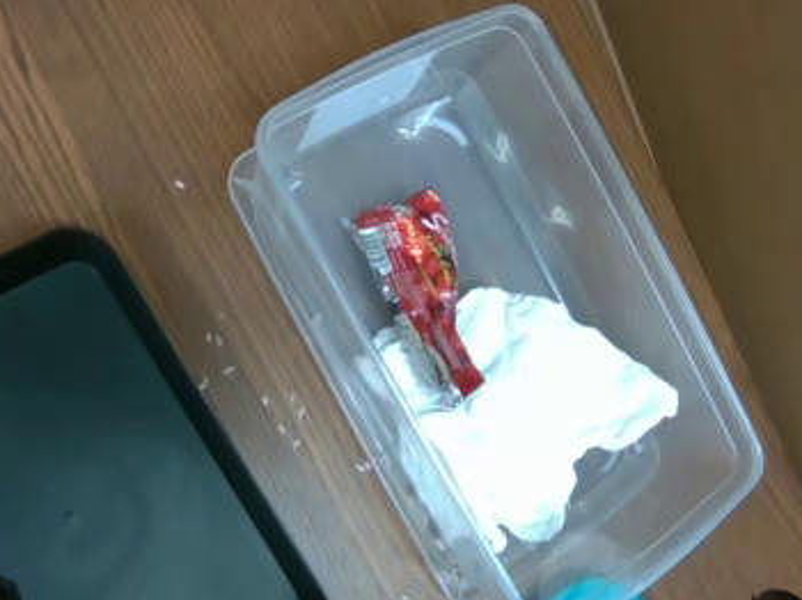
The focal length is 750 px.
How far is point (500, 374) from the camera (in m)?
0.464
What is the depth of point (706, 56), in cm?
50.8
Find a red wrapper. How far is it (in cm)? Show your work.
Pixel: (402, 232)
Endpoints: (395, 207), (454, 383)
Span in the image = √((454 - 395)² + (383 - 207)²) = 186 px
Real span ≈ 11.7 cm
Depth = focal length · real span / span in the image = 750 · 11.7 / 186 = 47.2 cm
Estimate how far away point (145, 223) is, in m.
0.440
